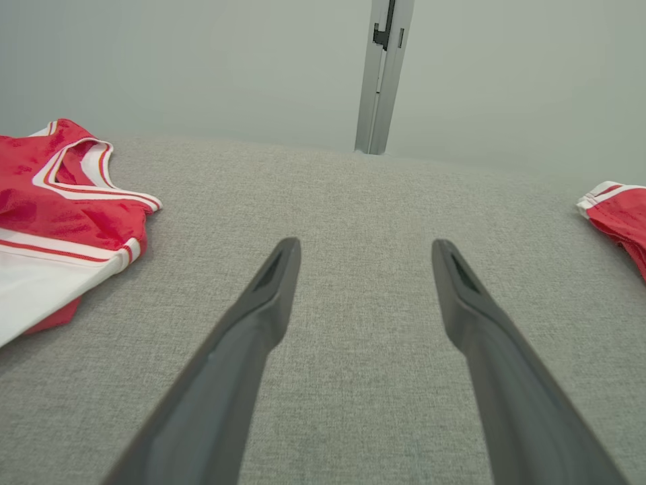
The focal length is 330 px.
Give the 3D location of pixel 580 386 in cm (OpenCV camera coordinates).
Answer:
(15.7, 8.9, 18.4)

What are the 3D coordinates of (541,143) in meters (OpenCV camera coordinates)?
(0.546, -0.247, 0.756)

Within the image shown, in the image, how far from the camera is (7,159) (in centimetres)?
31.2

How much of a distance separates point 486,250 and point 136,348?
0.263m

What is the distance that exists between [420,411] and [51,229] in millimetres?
263

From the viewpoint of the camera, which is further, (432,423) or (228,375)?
(432,423)

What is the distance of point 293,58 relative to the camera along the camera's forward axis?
658mm

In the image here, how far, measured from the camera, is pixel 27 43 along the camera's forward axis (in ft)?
2.129

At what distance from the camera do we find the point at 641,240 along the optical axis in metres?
0.253

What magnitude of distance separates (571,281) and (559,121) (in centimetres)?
68.0

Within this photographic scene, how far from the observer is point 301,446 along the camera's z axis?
16.2cm

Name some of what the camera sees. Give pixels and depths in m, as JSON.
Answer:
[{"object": "jersey", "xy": [13, 188], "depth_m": 0.220}]

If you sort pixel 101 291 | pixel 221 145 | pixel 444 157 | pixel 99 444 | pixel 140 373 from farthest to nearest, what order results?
1. pixel 444 157
2. pixel 221 145
3. pixel 101 291
4. pixel 140 373
5. pixel 99 444

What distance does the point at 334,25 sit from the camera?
2.034 ft

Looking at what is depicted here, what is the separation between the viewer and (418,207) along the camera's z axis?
1.060 feet

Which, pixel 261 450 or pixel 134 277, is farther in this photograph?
pixel 134 277

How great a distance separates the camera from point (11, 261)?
0.216 meters

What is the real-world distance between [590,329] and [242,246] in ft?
0.862
